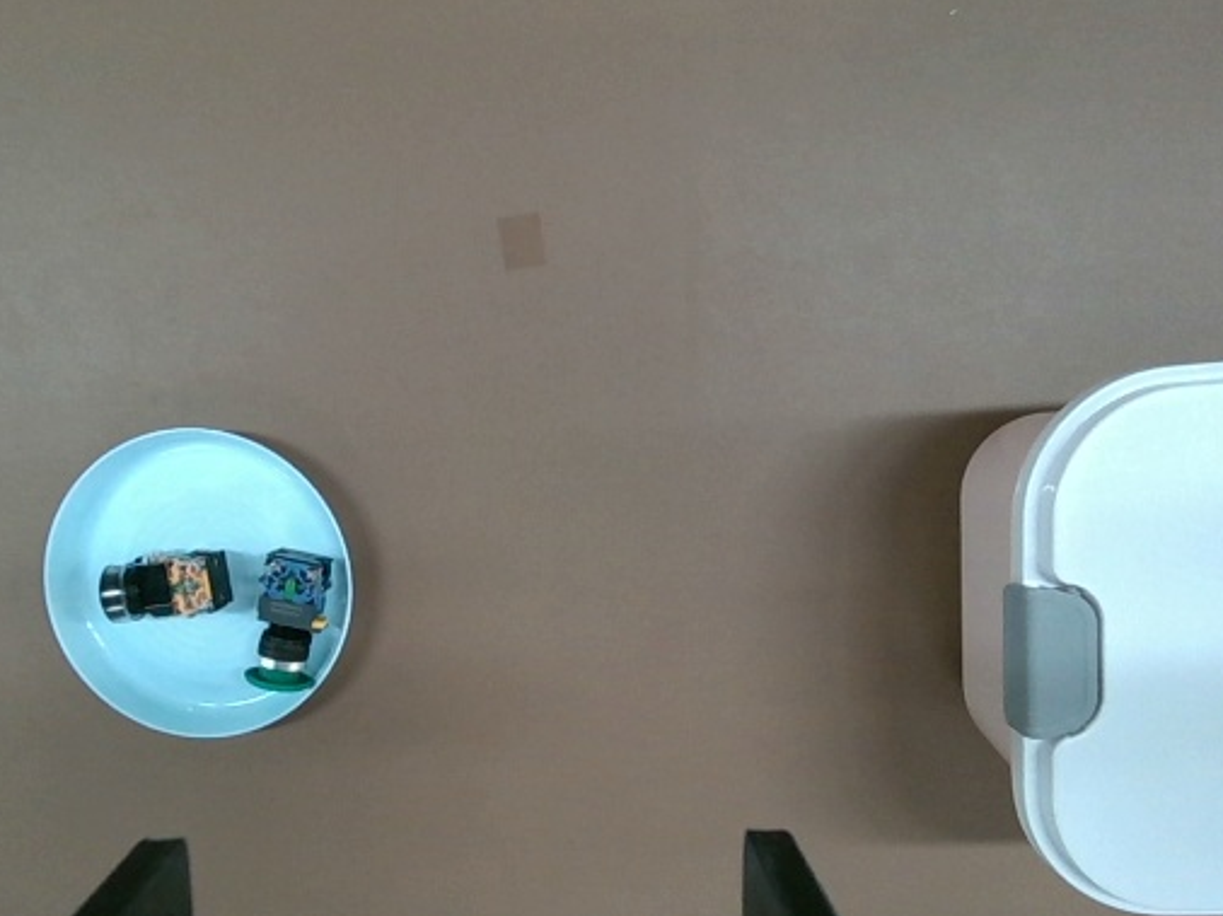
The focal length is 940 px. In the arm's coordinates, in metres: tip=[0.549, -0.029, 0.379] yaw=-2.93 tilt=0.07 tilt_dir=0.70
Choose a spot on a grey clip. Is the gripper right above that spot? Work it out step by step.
Grey clip: at (1047, 622)
Spot straight below the gripper: (557, 523)
Offset right in the picture ≈ 0.208 m
Offset up in the picture ≈ -0.020 m
Picture right, in the arm's axes = (cos(yaw), sin(yaw)) = (cos(-2.93), sin(-2.93)) = (-0.978, -0.210)
Picture up, in the arm's axes = (-sin(yaw), cos(yaw)) = (0.210, -0.978)
Move = offset right × picture right + offset up × picture up = 0.208 × (-0.978, -0.210) + (-0.020) × (0.210, -0.978) = (-0.208, -0.024) m
Target = tip + move = (0.549, -0.029) + (-0.208, -0.024) = (0.341, -0.053) m
Length of the move = √((-0.208)² + (-0.024)²) = 0.209 m
Lined up (within 0.02 m)? 0.209 ≥ 0.02, so no
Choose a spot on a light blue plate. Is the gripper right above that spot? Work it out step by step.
Light blue plate: at (182, 489)
Spot straight below the gripper: (557, 523)
Offset right in the picture ≈ -0.223 m
Offset up in the picture ≈ 0.022 m
Picture right, in the arm's axes = (cos(yaw), sin(yaw)) = (cos(-2.93), sin(-2.93)) = (-0.978, -0.210)
Picture up, in the arm's axes = (-sin(yaw), cos(yaw)) = (0.210, -0.978)
Move = offset right × picture right + offset up × picture up = -0.223 × (-0.978, -0.210) + 0.022 × (0.210, -0.978) = (0.223, 0.025) m
Target = tip + move = (0.549, -0.029) + (0.223, 0.025) = (0.772, -0.004) m
Length of the move = √(0.223² + 0.025²) = 0.224 m
Lined up (within 0.02 m)? 0.224 ≥ 0.02, so no
